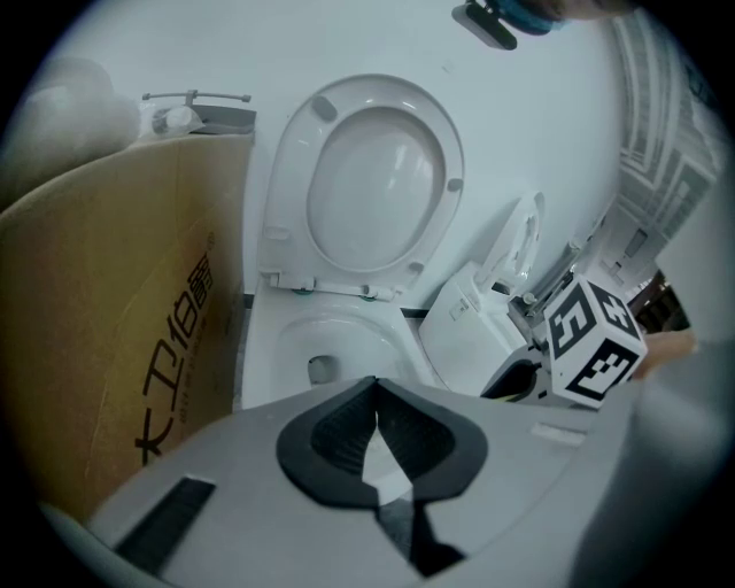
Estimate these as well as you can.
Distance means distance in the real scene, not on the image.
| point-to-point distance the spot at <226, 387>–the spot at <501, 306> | 48.7 in |
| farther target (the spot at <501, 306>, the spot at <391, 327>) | the spot at <501, 306> |
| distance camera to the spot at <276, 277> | 12.2 in |
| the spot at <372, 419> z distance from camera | 3.7 in |
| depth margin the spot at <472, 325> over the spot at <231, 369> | 10.9 in |
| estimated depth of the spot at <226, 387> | 14.7 in |
